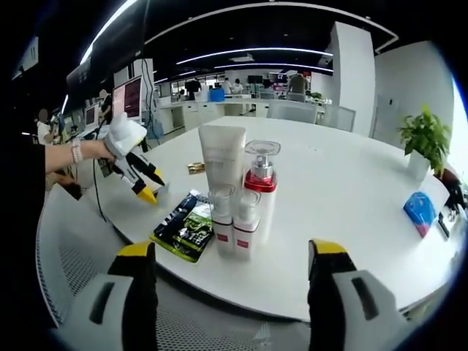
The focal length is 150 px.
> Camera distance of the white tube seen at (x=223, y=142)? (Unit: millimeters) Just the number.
167
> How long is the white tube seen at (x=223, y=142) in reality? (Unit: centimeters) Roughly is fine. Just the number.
7
